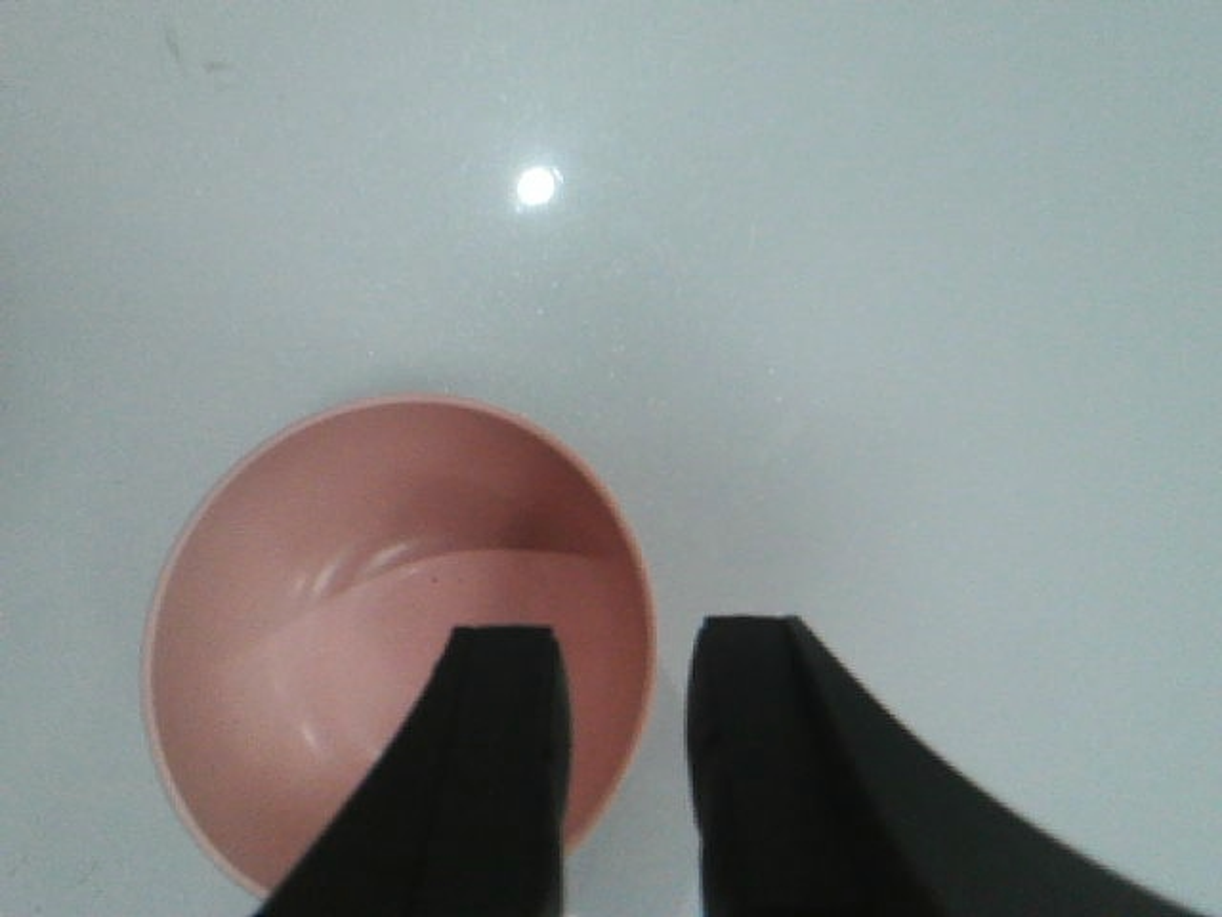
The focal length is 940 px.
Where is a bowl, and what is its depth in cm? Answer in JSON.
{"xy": [388, 524], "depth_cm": 29.5}
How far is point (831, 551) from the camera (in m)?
0.298
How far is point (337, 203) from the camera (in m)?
0.341
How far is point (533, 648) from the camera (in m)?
0.106
